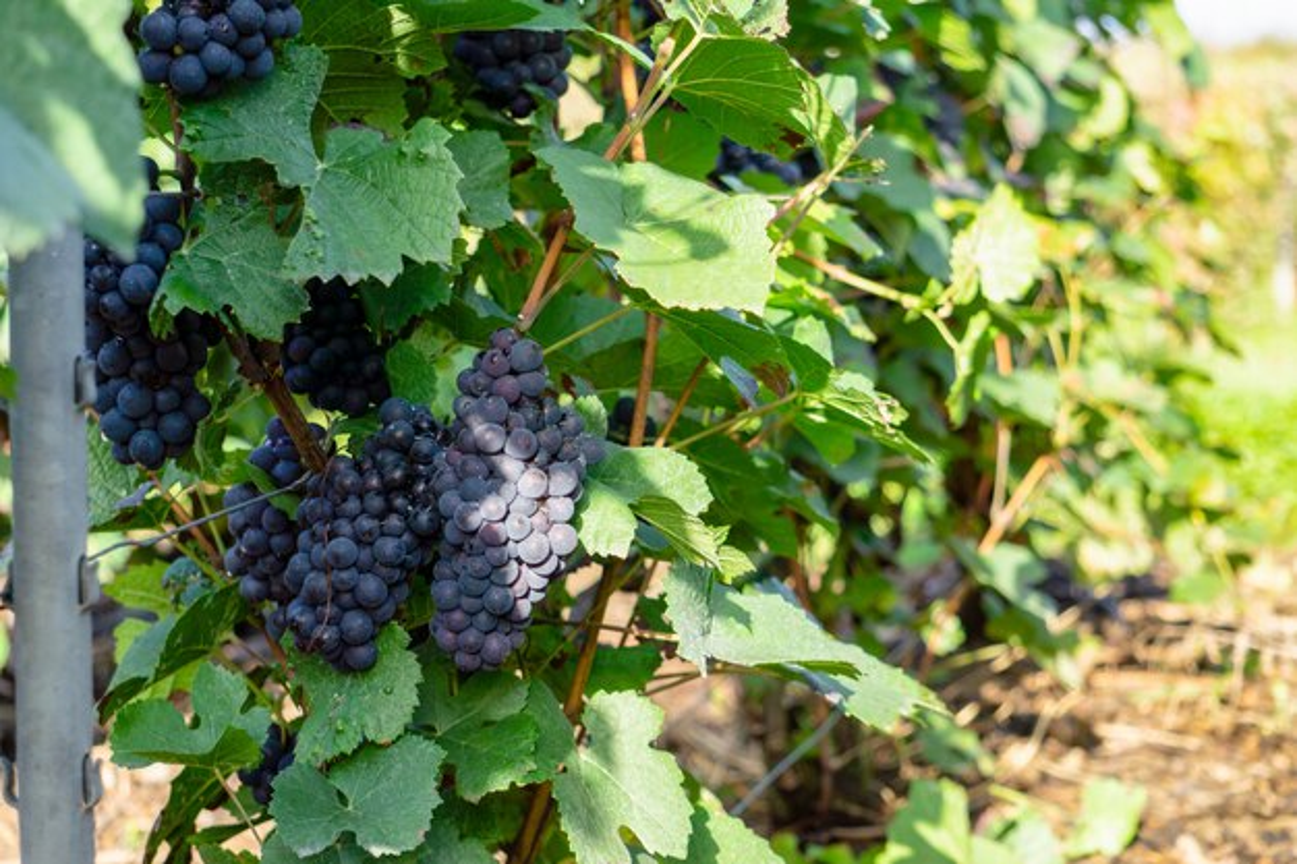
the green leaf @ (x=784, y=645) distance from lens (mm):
872
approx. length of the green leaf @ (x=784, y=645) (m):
0.12
